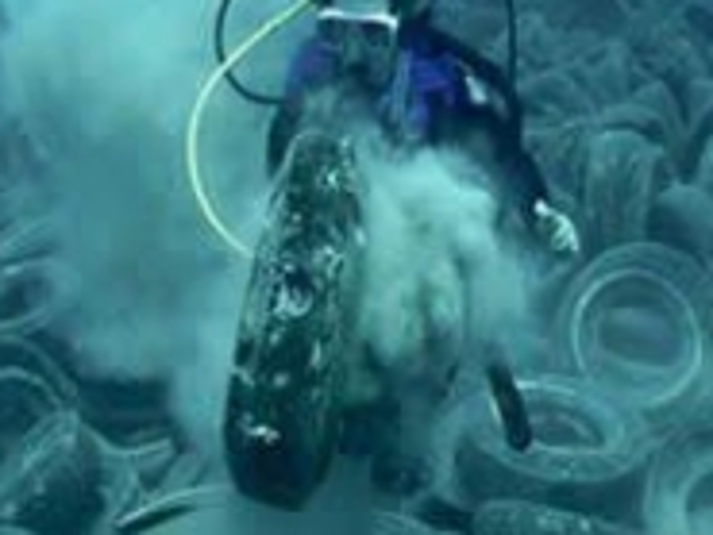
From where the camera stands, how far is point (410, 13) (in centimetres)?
709

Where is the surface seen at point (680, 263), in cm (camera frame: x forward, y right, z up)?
(1084, 217, 2)

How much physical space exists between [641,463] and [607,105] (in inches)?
218

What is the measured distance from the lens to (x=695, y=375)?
10435 millimetres

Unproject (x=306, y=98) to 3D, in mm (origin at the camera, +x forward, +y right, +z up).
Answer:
(7284, -207, 745)

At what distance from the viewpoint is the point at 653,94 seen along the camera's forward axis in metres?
13.8

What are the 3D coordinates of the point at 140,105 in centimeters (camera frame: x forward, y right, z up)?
(1490, -183, 143)

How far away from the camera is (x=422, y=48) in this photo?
292 inches

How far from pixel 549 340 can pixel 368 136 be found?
4.20 m

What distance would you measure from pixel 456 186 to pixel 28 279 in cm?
696

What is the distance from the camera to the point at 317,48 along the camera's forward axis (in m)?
7.36

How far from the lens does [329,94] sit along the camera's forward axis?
711 centimetres

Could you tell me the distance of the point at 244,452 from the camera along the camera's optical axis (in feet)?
19.6

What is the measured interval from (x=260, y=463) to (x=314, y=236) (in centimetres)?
84

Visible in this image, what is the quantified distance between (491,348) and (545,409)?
1.46m

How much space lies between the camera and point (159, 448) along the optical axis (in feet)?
36.4

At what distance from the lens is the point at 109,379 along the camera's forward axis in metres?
11.6
